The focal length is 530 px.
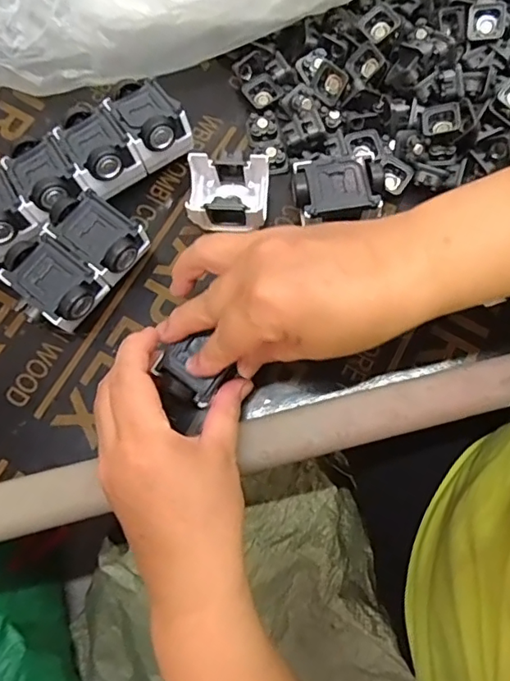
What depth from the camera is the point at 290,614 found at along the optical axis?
57.9 centimetres

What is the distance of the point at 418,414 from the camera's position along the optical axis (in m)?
0.35

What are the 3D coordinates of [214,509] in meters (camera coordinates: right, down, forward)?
(-0.021, 0.090, 0.292)

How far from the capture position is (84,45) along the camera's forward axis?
0.39 m

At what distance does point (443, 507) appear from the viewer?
0.43 meters

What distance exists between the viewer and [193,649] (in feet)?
0.89

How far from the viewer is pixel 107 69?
407 millimetres

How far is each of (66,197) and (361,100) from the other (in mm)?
234

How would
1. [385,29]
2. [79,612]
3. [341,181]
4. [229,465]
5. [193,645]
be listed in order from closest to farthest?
[193,645]
[229,465]
[341,181]
[385,29]
[79,612]

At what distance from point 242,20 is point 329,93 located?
84 mm

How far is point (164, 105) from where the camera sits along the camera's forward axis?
387 millimetres

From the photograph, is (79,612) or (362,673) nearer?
(362,673)

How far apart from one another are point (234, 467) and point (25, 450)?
0.16 meters

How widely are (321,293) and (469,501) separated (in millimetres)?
240

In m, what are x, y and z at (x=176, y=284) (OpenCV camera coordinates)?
(-0.049, -0.036, 0.335)

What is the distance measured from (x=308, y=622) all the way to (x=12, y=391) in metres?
0.40

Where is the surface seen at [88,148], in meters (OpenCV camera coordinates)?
(-0.120, -0.140, 0.386)

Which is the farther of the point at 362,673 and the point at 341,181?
the point at 362,673

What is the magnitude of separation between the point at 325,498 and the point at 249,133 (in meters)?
0.38

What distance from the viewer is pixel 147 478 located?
0.29m

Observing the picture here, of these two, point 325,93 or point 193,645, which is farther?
point 325,93

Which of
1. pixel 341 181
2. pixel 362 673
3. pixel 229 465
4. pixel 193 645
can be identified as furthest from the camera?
pixel 362 673

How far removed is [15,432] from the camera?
38.0cm
